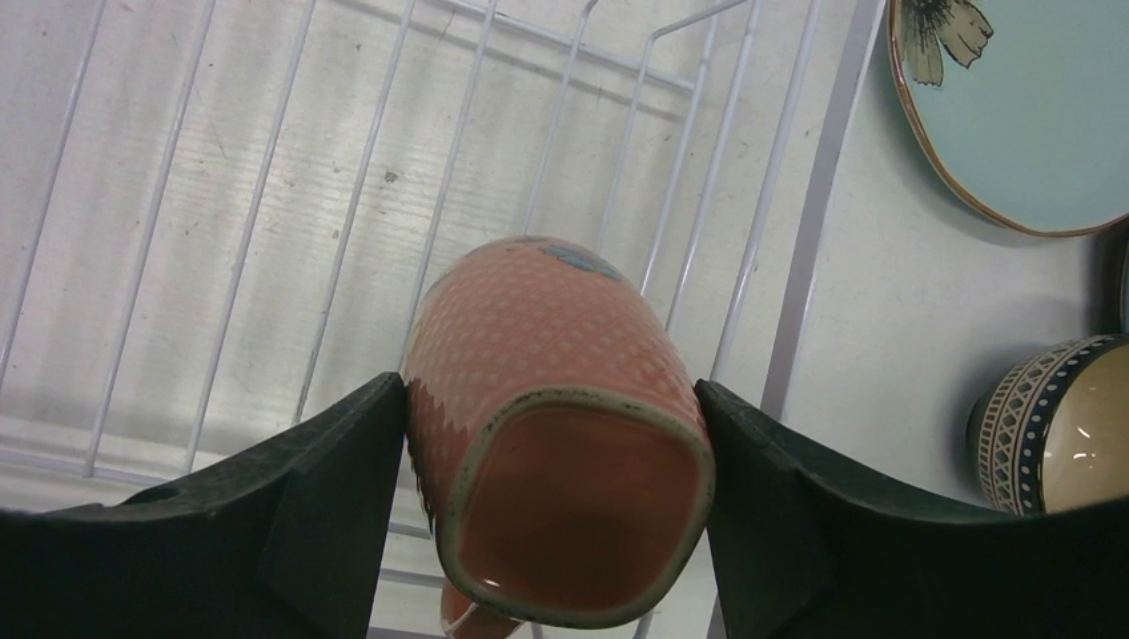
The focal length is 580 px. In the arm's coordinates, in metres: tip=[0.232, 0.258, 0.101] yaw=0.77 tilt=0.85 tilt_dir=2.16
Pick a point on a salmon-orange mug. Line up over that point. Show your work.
Salmon-orange mug: pixel (551, 388)
Where the gripper would land: (548, 389)
Gap right in the image: about -0.008 m
Gap up in the image: about 0.008 m
Image right, in the arm's axes = (cos(yaw), sin(yaw)) = (cos(0.77), sin(0.77)) = (0.718, 0.696)
Image up, in the arm's axes = (-sin(yaw), cos(yaw)) = (-0.696, 0.718)
Move = gap right * image right + gap up * image up = -0.008 * (0.718, 0.696) + 0.008 * (-0.696, 0.718) = (-0.011, 0.000) m
New position = tip + move = (0.232, 0.258) + (-0.011, 0.000) = (0.221, 0.258) m
Distance to move = sqrt((-0.011)^2 + 0.000^2) = 0.011 m
Lined up before moving (within 0.02 m)? 0.011 < 0.02, so yes
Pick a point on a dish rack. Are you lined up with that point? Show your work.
Dish rack: pixel (808, 253)
Where the gripper would land: (548, 389)
Gap right in the image: about 0.066 m
Gap up in the image: about 0.036 m
Image right, in the arm's axes = (cos(yaw), sin(yaw)) = (cos(0.77), sin(0.77)) = (0.718, 0.696)
Image up, in the arm's axes = (-sin(yaw), cos(yaw)) = (-0.696, 0.718)
Move = gap right * image right + gap up * image up = 0.066 * (0.718, 0.696) + 0.036 * (-0.696, 0.718) = (0.022, 0.072) m
New position = tip + move = (0.232, 0.258) + (0.022, 0.072) = (0.254, 0.330) m
Distance to move = sqrt(0.022^2 + 0.072^2) = 0.075 m
Lined up (within 0.02 m)? 0.075 >= 0.02, so no
